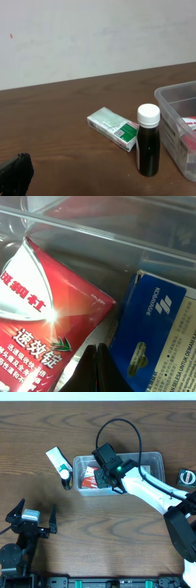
fingertip-to-tub located at <176, 138> distance - 0.187 m
